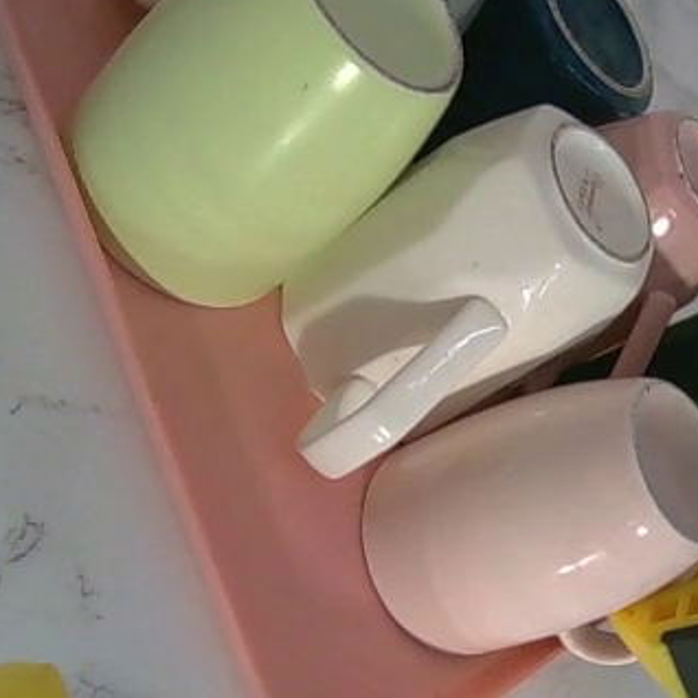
Consider two statements: the white mug at x=479, y=286 is to the right of the yellow-green mug at x=253, y=113, and the white mug at x=479, y=286 is to the left of the yellow-green mug at x=253, y=113. Which statement holds, the second claim or the first claim?
Options: the first claim | the second claim
the first claim
If my eyes are on the pale pink mug at x=523, y=523 and I'm where the camera is, should I glance left or right to spot the yellow-green mug at x=253, y=113?
Options: right | left
left
Scanning this photo from top to bottom, which of the white mug at x=479, y=286 or the pale pink mug at x=523, y=523 do you reach last?
Options: the white mug | the pale pink mug
the pale pink mug
